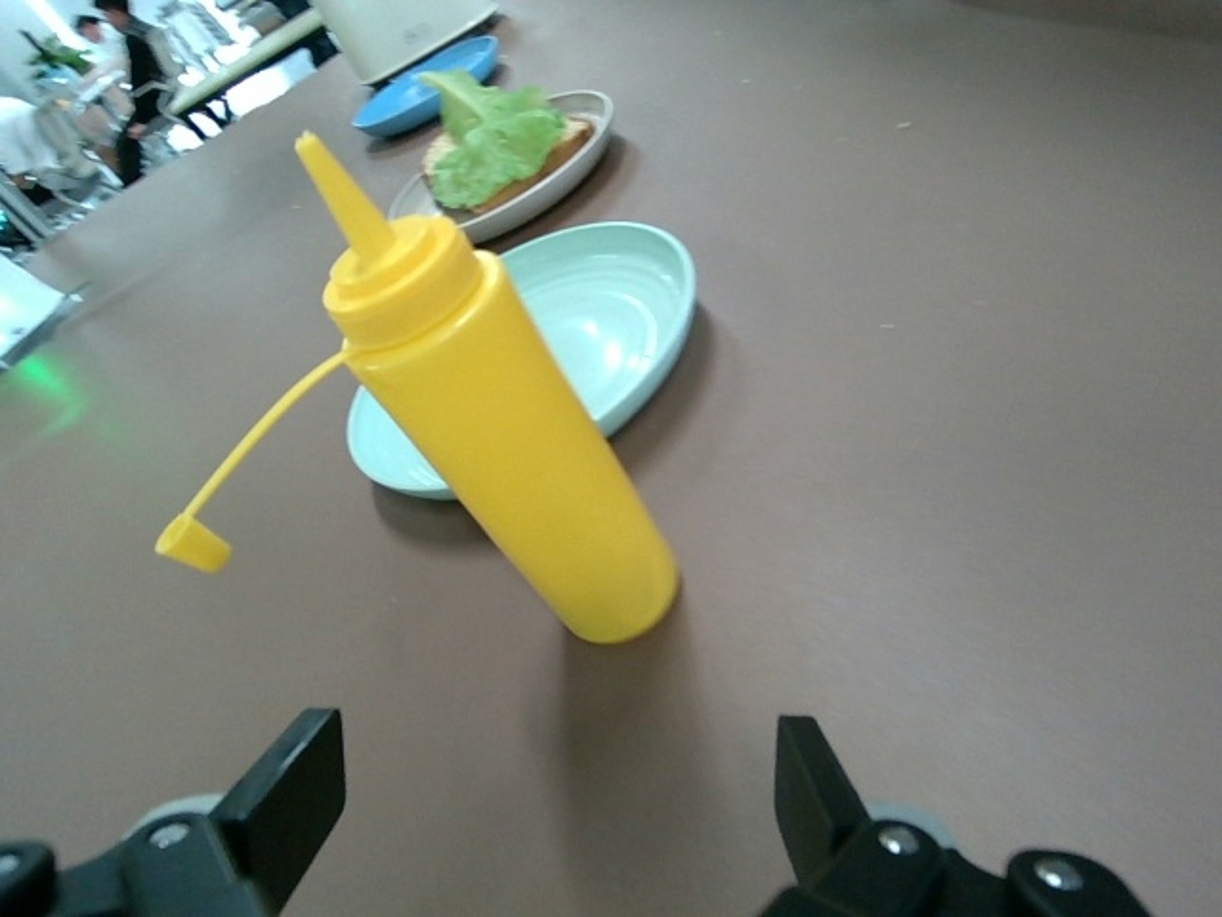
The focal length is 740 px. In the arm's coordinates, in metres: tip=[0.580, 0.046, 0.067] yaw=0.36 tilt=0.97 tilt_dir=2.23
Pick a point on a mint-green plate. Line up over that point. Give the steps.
Mint-green plate: at (608, 287)
Spot straight below the gripper: (678, 830)
Error right in the picture ≈ -0.016 m
Error up in the picture ≈ 0.288 m
Picture right, in the arm's axes = (cos(yaw), sin(yaw)) = (cos(0.36), sin(0.36)) = (0.936, 0.352)
Picture up, in the arm's axes = (-sin(yaw), cos(yaw)) = (-0.352, 0.936)
Move = error right · picture right + error up · picture up = -0.016 · (0.936, 0.352) + 0.288 · (-0.352, 0.936) = (-0.116, 0.264) m
Target = tip + move = (0.580, 0.046) + (-0.116, 0.264) = (0.464, 0.310) m
Distance to move = √((-0.116)² + 0.264²) = 0.288 m
Already lined up (within 0.02 m)? 0.288 ≥ 0.02, so no
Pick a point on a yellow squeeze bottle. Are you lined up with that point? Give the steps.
Yellow squeeze bottle: at (443, 344)
Spot straight below the gripper: (678, 830)
Error right in the picture ≈ -0.004 m
Error up in the picture ≈ 0.069 m
Picture right, in the arm's axes = (cos(yaw), sin(yaw)) = (cos(0.36), sin(0.36)) = (0.936, 0.352)
Picture up, in the arm's axes = (-sin(yaw), cos(yaw)) = (-0.352, 0.936)
Move = error right · picture right + error up · picture up = -0.004 · (0.936, 0.352) + 0.069 · (-0.352, 0.936) = (-0.028, 0.063) m
Target = tip + move = (0.580, 0.046) + (-0.028, 0.063) = (0.552, 0.109) m
Distance to move = √((-0.028)² + 0.063²) = 0.069 m
Lined up (within 0.02 m)? 0.069 ≥ 0.02, so no
